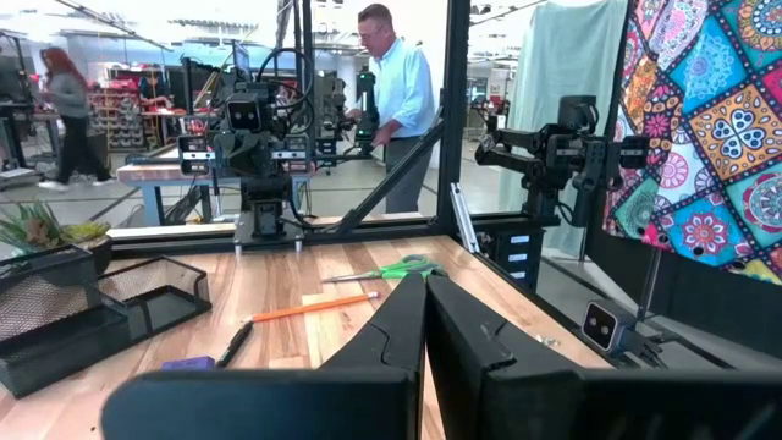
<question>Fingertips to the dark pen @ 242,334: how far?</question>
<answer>40.7 centimeters</answer>
